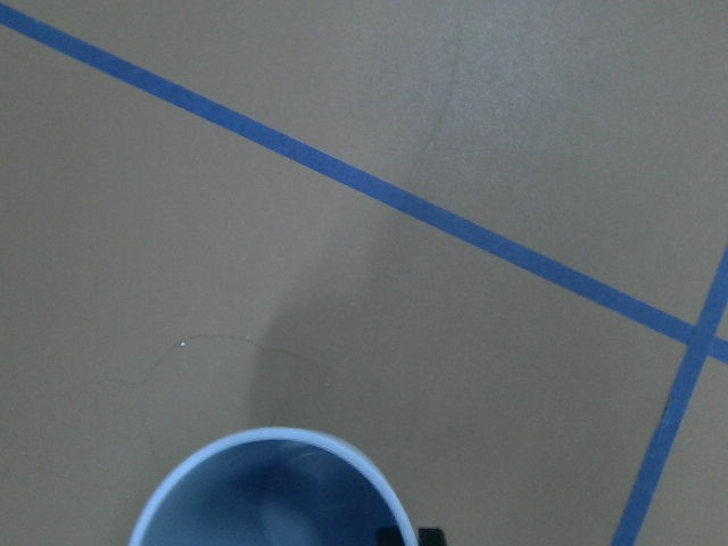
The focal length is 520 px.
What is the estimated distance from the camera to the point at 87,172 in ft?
0.838

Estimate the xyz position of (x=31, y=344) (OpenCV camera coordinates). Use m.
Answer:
(-0.156, 0.034, 0.246)

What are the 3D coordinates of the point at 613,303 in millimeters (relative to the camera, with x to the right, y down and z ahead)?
(120, 15, 253)

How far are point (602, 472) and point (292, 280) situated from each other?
0.171 meters

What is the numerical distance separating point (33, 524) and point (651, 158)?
0.341 m

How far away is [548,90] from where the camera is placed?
26.4cm

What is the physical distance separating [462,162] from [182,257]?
0.472 feet

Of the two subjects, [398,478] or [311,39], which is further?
[311,39]

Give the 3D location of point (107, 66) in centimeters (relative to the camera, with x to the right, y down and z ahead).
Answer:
(-12.8, -10.2, 26.1)

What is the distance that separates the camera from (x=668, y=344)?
0.251 metres

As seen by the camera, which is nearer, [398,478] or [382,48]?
[398,478]

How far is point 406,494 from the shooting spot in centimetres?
24.2

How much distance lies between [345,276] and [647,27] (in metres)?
0.202

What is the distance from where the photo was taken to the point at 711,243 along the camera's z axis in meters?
0.257

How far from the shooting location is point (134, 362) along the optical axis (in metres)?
0.246

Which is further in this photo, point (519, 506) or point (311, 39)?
point (311, 39)

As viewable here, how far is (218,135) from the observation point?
25.9 centimetres

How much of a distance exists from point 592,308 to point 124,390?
0.737 ft

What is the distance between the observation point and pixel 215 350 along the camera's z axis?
24.7 centimetres

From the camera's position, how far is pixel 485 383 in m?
0.248

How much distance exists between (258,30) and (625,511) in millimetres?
292
